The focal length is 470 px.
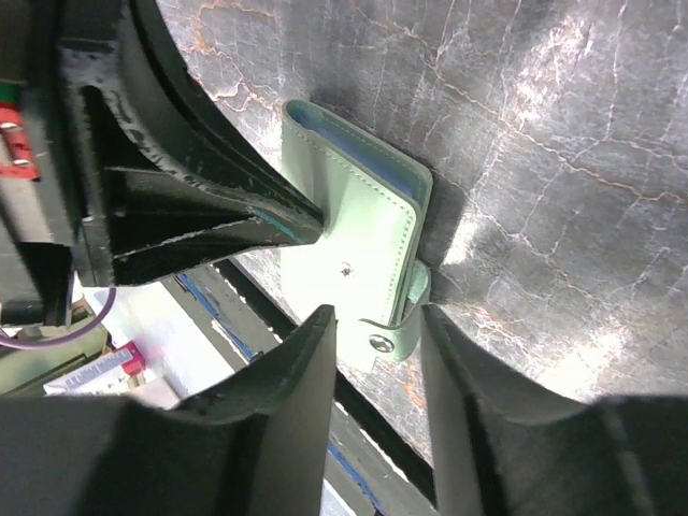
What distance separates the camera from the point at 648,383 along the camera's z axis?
0.441ft

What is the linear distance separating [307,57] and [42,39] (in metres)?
0.114

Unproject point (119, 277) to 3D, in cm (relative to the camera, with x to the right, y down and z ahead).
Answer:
(-7.7, 0.7, 16.6)

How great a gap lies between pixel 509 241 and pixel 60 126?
0.126 meters

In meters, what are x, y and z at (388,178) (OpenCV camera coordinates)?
(0.016, -0.028, 0.166)

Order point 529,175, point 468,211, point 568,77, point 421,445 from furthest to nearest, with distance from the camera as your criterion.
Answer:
point 421,445, point 468,211, point 529,175, point 568,77

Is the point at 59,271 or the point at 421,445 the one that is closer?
the point at 59,271

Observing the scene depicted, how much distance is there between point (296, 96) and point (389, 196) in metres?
0.072

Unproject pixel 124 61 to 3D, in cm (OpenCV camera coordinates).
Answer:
(-4.3, -3.8, 9.4)

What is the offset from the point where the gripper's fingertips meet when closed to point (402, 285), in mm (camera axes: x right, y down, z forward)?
(12, -7, 32)

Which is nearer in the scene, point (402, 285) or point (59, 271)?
point (59, 271)

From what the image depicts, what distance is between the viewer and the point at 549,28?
0.113 m

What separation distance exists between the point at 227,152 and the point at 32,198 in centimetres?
5.7

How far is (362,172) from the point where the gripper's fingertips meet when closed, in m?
0.051

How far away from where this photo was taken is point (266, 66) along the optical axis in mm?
208

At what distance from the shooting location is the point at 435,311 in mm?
132

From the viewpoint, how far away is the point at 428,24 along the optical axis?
0.456 ft

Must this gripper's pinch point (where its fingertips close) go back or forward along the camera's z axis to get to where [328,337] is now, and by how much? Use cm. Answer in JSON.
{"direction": "back", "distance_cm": 3.7}

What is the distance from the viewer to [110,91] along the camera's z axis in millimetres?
94

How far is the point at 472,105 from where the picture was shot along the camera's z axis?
0.458 ft

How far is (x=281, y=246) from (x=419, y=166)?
0.066 metres

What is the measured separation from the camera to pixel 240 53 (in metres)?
0.217

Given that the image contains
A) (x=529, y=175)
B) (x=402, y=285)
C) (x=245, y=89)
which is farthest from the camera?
(x=245, y=89)

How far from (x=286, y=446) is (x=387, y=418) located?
217mm

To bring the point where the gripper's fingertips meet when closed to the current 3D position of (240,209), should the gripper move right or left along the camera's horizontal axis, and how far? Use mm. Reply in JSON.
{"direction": "left", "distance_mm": 47}

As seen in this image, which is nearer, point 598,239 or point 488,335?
point 598,239

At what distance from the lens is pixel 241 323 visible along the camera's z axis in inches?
14.61
